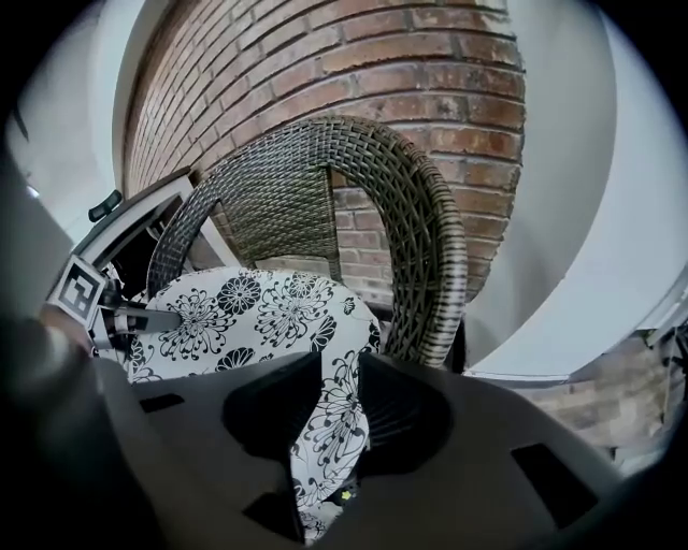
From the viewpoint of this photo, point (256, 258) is 38.0 cm away.
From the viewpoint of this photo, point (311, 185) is 26.2 cm away.
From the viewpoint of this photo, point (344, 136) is 18.1 cm away.
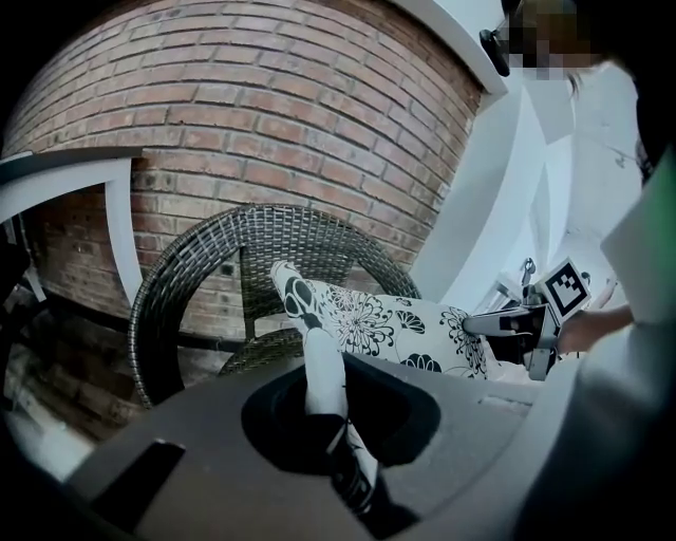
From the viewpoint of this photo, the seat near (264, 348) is 32.8 cm away.
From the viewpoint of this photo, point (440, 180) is 48.4 cm away.
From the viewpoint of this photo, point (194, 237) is 19.5 cm away.
